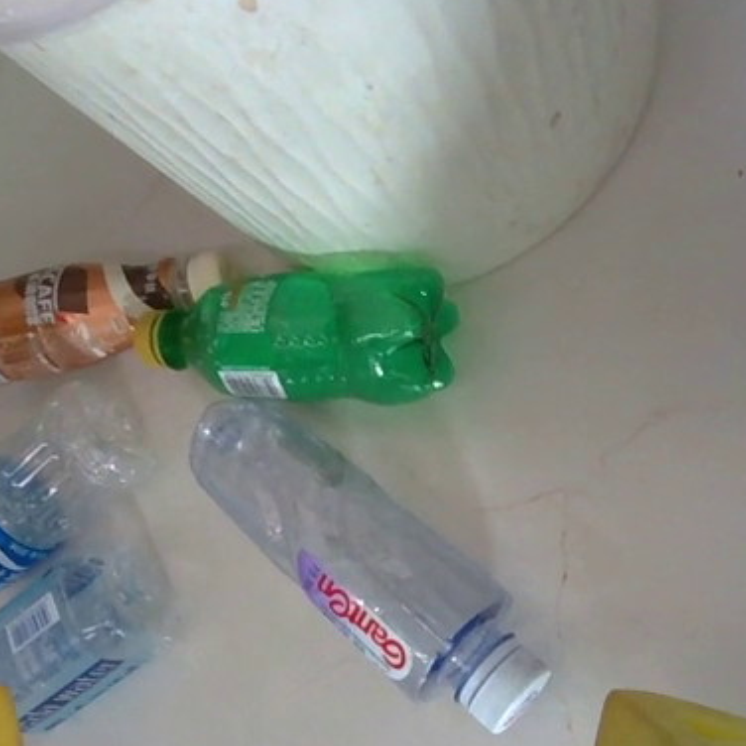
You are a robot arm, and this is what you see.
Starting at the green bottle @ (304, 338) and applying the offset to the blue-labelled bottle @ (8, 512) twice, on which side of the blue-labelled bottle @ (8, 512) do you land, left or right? left
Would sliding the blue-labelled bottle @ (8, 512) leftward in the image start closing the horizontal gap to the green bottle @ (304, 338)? no
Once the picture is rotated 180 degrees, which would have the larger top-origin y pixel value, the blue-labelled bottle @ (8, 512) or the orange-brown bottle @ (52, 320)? the orange-brown bottle
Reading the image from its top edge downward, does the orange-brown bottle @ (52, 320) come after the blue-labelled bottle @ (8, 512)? no
